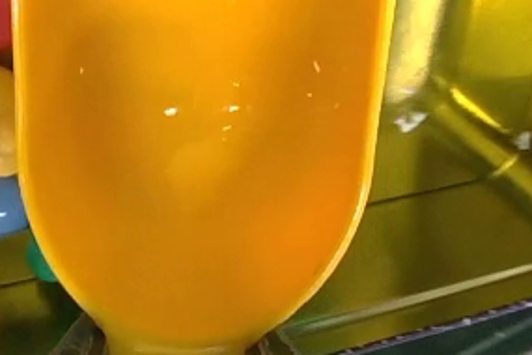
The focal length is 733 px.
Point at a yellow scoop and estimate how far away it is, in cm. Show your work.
Location: (193, 127)
Edge pixels: (27, 205), (356, 226)
Span in pixels = sqrt((356 - 27)^2 + (226 - 205)^2) = 330 px
Actual span: about 5.5 cm
Distance from the camera = focal length * actual span / span in pixels = 733 * 5.5 / 330 = 12.2 cm
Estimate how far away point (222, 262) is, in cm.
12.4
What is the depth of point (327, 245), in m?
0.121
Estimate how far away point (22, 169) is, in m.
0.121
